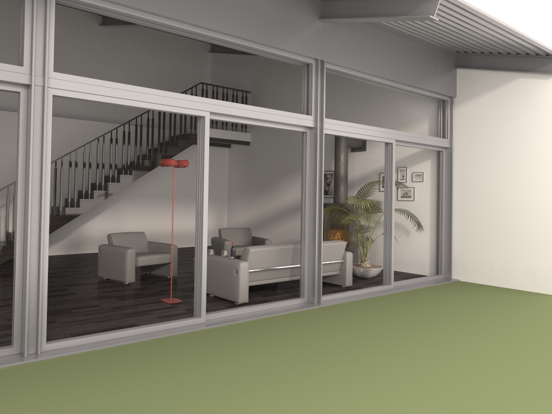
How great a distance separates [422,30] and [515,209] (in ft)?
9.98

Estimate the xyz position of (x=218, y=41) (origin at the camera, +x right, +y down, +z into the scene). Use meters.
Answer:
(-0.63, -1.61, 5.22)

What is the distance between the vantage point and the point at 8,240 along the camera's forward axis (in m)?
9.67

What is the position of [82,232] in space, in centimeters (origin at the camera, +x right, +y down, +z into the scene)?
(-434, 98, 1074)

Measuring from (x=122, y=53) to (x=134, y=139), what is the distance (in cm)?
253

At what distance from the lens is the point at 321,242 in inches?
236

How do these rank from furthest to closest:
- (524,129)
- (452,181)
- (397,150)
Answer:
(397,150), (452,181), (524,129)

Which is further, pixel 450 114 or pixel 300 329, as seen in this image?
pixel 450 114

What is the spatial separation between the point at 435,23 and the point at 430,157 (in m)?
2.82

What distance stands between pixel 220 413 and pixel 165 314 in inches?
103

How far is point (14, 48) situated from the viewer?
35.3 feet

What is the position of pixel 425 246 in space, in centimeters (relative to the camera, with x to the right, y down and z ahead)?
(265, 103, 846)

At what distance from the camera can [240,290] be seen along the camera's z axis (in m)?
5.83

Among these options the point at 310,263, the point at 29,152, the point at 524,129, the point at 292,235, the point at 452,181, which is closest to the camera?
the point at 29,152

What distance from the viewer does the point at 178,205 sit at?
12.3 m

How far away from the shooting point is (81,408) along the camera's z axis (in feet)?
9.74

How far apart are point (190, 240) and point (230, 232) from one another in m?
3.46

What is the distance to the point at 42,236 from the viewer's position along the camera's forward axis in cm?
391

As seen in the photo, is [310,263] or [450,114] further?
[450,114]

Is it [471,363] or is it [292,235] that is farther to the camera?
[292,235]

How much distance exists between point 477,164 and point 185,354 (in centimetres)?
580

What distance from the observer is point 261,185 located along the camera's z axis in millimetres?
12088

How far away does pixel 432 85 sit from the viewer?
7609 mm
